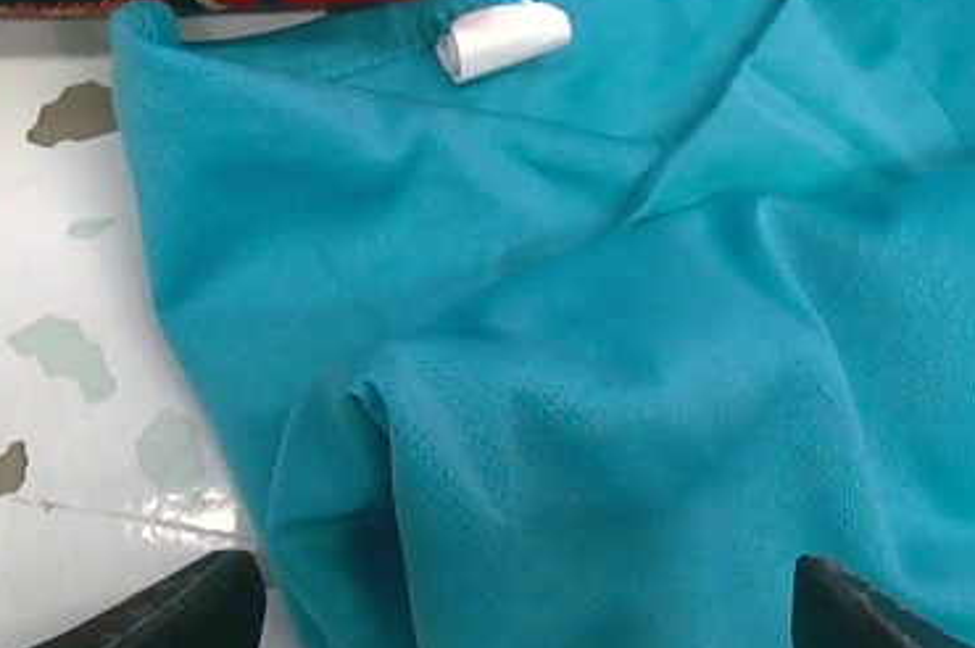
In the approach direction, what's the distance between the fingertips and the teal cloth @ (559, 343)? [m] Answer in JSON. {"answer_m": 0.04}
